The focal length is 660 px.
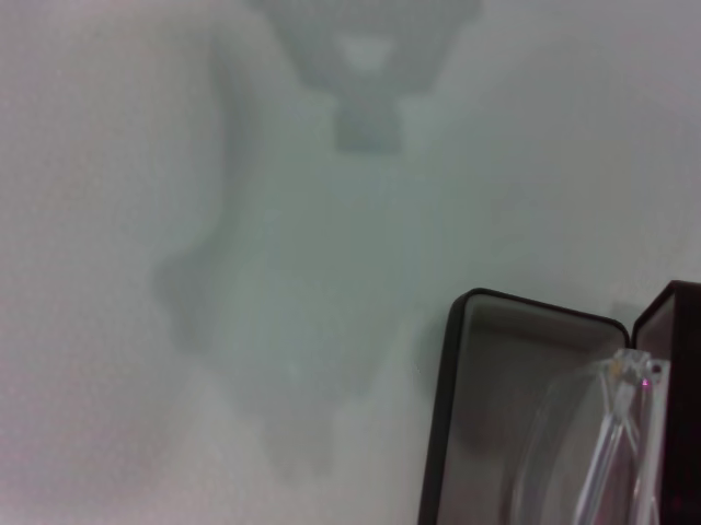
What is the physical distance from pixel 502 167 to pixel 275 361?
0.122 metres

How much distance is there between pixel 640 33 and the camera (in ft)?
0.991

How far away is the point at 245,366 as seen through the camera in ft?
0.777

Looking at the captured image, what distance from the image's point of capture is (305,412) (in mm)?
237

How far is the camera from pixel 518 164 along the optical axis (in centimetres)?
27.5

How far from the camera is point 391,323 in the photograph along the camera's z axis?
0.821 ft

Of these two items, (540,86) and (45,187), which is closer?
(45,187)

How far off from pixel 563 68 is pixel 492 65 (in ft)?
0.108

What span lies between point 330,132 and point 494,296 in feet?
0.297

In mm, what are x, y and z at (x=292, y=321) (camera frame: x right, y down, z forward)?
(-24, 21, 243)

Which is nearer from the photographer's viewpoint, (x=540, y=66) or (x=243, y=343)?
(x=243, y=343)

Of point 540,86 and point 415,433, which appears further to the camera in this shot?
point 540,86

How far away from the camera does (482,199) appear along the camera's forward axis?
269 mm

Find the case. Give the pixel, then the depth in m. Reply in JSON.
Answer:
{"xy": [487, 361], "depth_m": 0.248}

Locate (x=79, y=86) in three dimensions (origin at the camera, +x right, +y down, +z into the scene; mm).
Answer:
(-102, -66, 246)

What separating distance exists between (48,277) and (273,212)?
8.1 cm

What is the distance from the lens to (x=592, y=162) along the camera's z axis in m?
0.282

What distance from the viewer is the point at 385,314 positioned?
9.87 inches

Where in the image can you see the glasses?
(597, 436)
